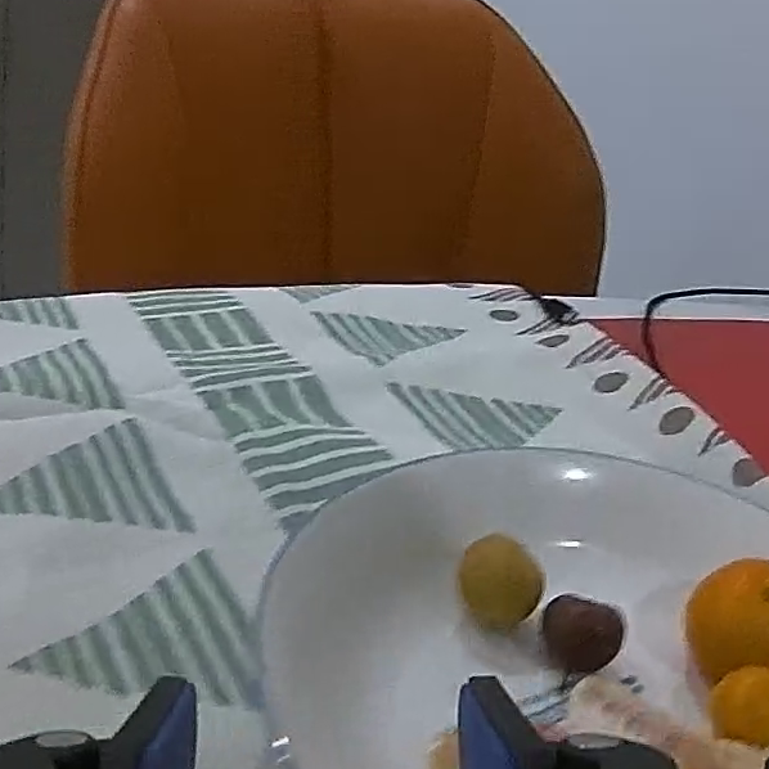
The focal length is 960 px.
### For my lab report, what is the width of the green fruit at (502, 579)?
1.1 in

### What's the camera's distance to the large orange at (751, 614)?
10.4 in

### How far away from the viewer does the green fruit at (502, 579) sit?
11.1 in

